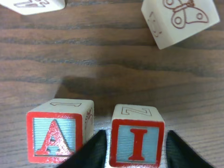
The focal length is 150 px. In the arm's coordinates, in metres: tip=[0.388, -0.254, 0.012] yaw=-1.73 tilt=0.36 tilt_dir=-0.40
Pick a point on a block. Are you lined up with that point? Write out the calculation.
Block: at (56, 136)
Spot straight below the gripper: (133, 137)
Gap right in the picture ≈ -0.043 m
Gap up in the picture ≈ 0.007 m
Picture right, in the arm's axes = (cos(yaw), sin(yaw)) = (cos(-1.73), sin(-1.73)) = (-0.159, -0.987)
Picture up, in the arm's axes = (-sin(yaw), cos(yaw)) = (0.987, -0.159)
Move = gap right × picture right + gap up × picture up = -0.043 × (-0.159, -0.987) + 0.007 × (0.987, -0.159) = (0.014, 0.041) m
Goal = tip + move = (0.388, -0.254) + (0.014, 0.041) = (0.402, -0.213) m
Length of the move = √(0.014² + 0.041²) = 0.043 m
Lined up (within 0.02 m)? 0.043 ≥ 0.02, so no
